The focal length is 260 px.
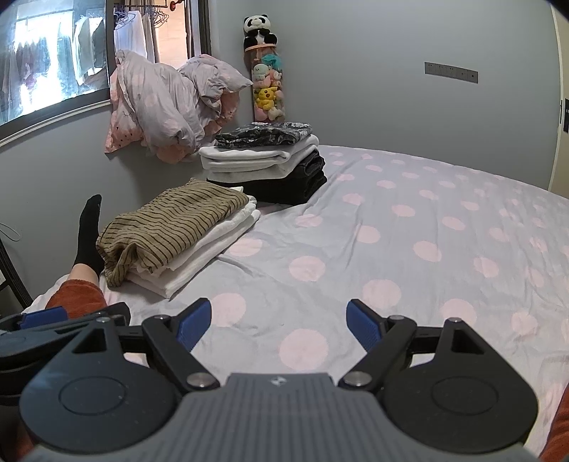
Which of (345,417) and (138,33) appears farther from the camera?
(138,33)

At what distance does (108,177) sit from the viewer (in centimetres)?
121.6

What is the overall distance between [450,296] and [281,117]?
6.886 feet

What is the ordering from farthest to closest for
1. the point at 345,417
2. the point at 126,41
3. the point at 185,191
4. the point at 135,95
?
the point at 126,41 > the point at 135,95 > the point at 185,191 > the point at 345,417

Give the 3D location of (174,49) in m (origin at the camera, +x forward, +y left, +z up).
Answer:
(2.385, 1.245, 2.237)

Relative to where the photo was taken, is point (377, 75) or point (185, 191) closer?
point (185, 191)

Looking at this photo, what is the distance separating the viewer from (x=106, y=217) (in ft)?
4.160

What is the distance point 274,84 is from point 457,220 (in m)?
1.862

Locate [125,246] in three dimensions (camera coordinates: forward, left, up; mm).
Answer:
(437, 287, -14)

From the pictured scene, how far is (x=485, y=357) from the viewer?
0.055 metres

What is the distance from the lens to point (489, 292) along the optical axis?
0.391 metres

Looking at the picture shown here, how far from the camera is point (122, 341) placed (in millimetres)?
80

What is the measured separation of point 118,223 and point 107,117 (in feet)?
3.392

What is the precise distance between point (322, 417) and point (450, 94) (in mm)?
2148

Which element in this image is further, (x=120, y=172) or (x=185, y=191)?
(x=120, y=172)

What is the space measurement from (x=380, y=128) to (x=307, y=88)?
67.5 centimetres

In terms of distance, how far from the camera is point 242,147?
69.1 centimetres

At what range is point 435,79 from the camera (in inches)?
56.59

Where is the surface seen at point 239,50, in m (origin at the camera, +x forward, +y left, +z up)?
(1.797, 0.338, 1.562)

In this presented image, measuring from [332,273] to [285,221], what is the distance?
21.7 cm

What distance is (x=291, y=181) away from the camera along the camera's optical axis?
0.683m

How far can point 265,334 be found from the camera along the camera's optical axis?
38.0cm

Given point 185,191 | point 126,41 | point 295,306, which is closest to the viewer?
point 295,306
